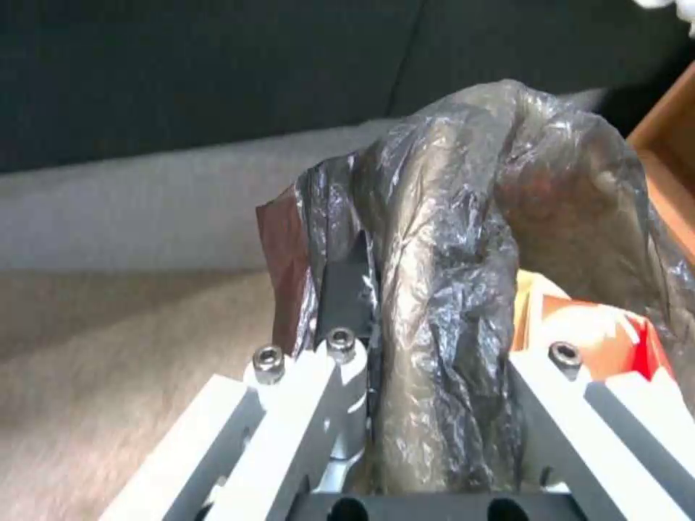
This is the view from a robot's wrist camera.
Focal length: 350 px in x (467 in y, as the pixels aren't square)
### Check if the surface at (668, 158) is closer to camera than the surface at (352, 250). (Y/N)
N.

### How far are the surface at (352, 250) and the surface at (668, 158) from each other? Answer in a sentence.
I'd say 77.8 centimeters.

